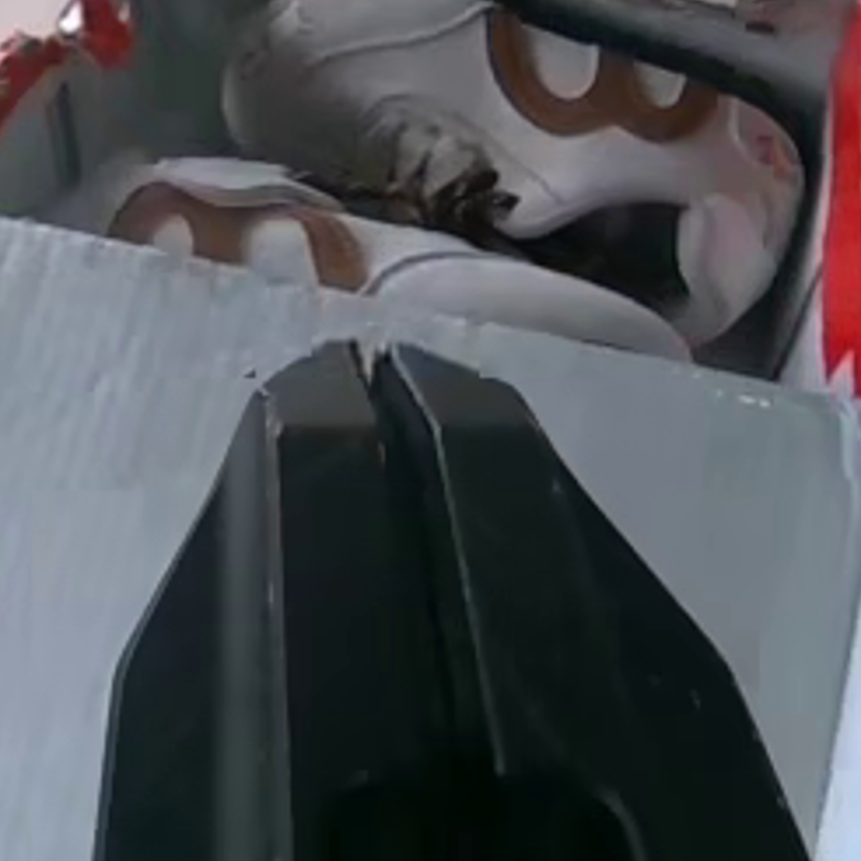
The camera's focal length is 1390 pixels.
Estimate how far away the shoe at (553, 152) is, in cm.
34.9
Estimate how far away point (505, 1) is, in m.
0.345
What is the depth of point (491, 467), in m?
0.073
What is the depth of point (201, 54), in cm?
38.9
